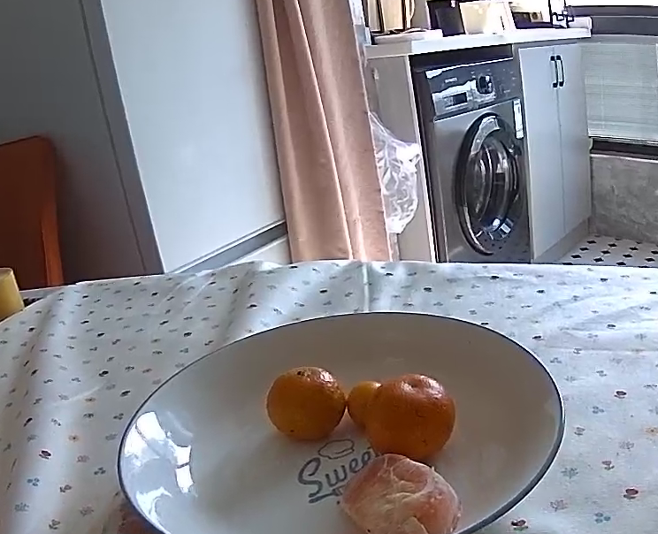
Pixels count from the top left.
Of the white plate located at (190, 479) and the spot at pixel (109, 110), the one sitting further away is the spot at pixel (109, 110).
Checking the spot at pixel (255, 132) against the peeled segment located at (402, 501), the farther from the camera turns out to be the spot at pixel (255, 132).
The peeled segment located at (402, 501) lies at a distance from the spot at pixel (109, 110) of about 100.0 cm.
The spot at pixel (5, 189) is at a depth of 117.7 cm.
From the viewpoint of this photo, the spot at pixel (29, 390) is 42.7 cm away.
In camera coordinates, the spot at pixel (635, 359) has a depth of 37.2 cm.
